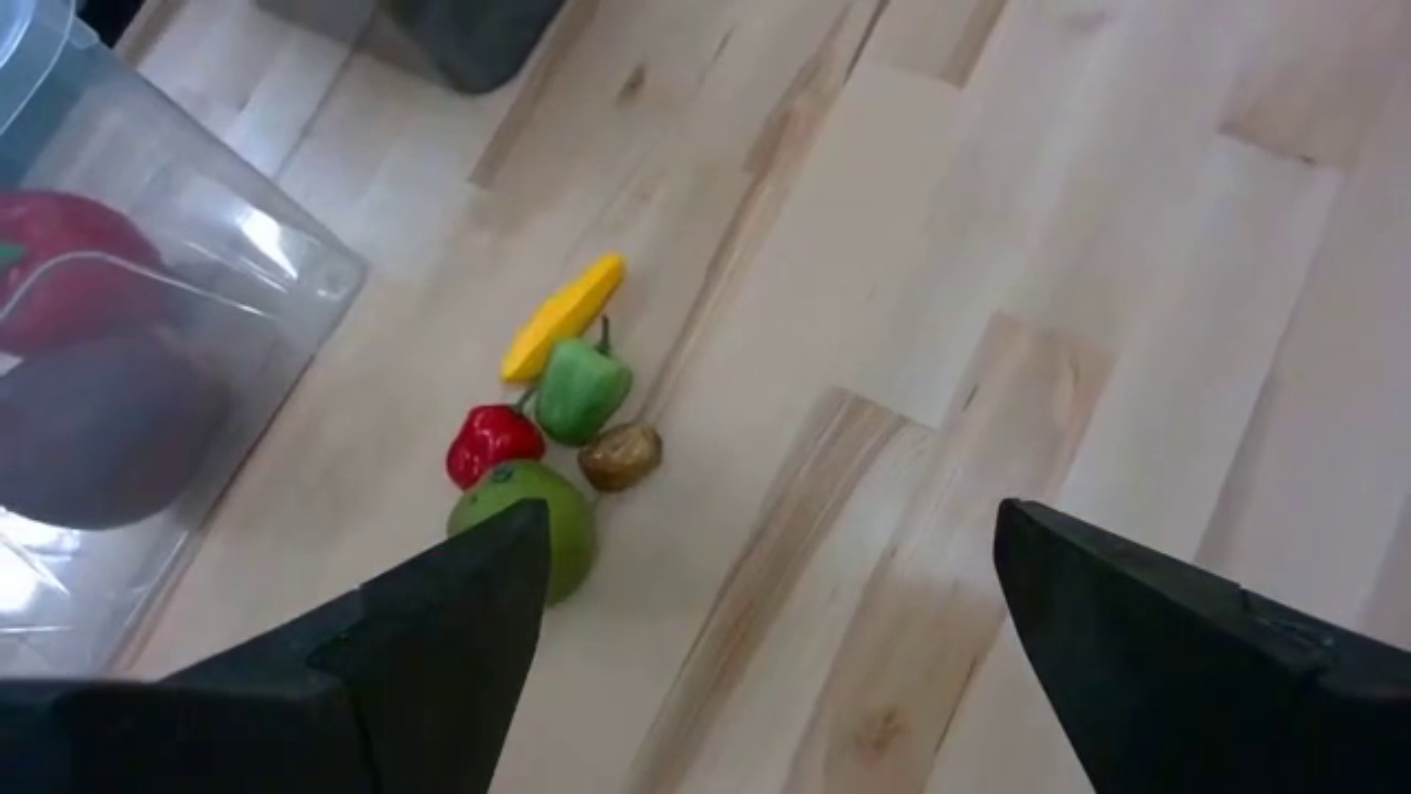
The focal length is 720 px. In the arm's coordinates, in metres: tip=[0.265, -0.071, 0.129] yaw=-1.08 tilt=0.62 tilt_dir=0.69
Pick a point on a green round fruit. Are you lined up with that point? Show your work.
Green round fruit: pixel (569, 530)
Spot straight below the gripper: (800, 562)
Gap right in the image ≈ -0.072 m
Gap up in the image ≈ 0.009 m
Image right, in the arm's axes = (cos(yaw), sin(yaw)) = (cos(-1.08), sin(-1.08)) = (0.471, -0.882)
Image up, in the arm's axes = (-sin(yaw), cos(yaw)) = (0.882, 0.471)
Move = gap right * image right + gap up * image up = -0.072 * (0.471, -0.882) + 0.009 * (0.882, 0.471) = (-0.026, 0.068) m
Target = tip + move = (0.265, -0.071) + (-0.026, 0.068) = (0.239, -0.003) m
Distance to move = sqrt((-0.026)^2 + 0.068^2) = 0.073 m
Lined up (within 0.02 m)? 0.073 >= 0.02, so no
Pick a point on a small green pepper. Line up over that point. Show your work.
Small green pepper: pixel (578, 387)
Spot straight below the gripper: (800, 562)
Gap right in the image ≈ -0.074 m
Gap up in the image ≈ 0.059 m
Image right, in the arm's axes = (cos(yaw), sin(yaw)) = (cos(-1.08), sin(-1.08)) = (0.471, -0.882)
Image up, in the arm's axes = (-sin(yaw), cos(yaw)) = (0.882, 0.471)
Move = gap right * image right + gap up * image up = -0.074 * (0.471, -0.882) + 0.059 * (0.882, 0.471) = (0.017, 0.093) m
Target = tip + move = (0.265, -0.071) + (0.017, 0.093) = (0.282, 0.022) m
Distance to move = sqrt(0.017^2 + 0.093^2) = 0.095 m
Lined up before moving (within 0.02 m)? 0.095 >= 0.02, so no
